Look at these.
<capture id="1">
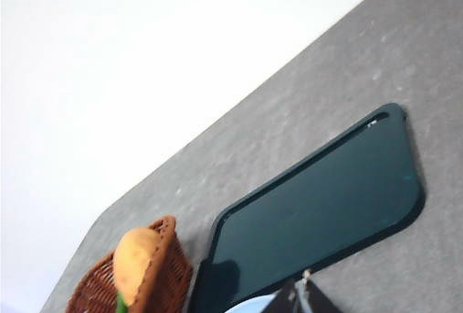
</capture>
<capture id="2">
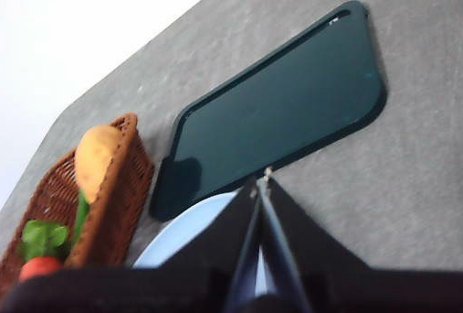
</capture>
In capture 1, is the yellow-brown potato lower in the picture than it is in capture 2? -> yes
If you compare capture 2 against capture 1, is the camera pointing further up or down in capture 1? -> up
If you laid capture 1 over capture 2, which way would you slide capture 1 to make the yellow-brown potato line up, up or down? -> up
